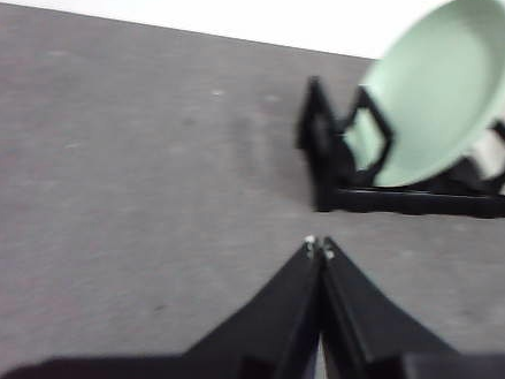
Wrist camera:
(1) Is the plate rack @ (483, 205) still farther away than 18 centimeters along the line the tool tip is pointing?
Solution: Yes.
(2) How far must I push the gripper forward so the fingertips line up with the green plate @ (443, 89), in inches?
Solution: 14.3 inches.
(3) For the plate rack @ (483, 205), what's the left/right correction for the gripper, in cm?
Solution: Right by 15.7 centimeters.
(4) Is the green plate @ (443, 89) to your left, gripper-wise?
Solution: No.
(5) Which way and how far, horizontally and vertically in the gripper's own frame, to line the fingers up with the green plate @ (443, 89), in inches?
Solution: Right by 4.6 inches, down by 1.8 inches.
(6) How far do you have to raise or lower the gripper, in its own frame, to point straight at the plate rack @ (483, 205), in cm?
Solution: Down by 15.3 centimeters.
